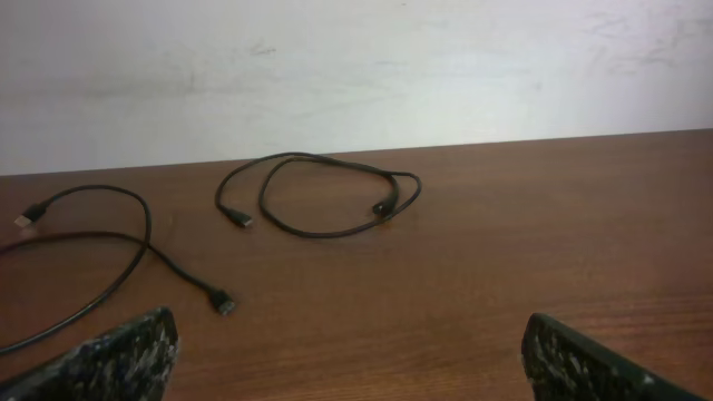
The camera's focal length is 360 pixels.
1. Pick the nearer of the point at (140,368) and the point at (654,79).
the point at (140,368)
2. Estimate the camera's range to the point at (29,324). In centimeters, please. Round it.
32 centimeters
3. Is the point at (499,355) or is the point at (228,228) the farther one from the camera?
the point at (228,228)
4. depth from camera for the point at (201,362)
In centimeters, please. Round it.
28 centimeters
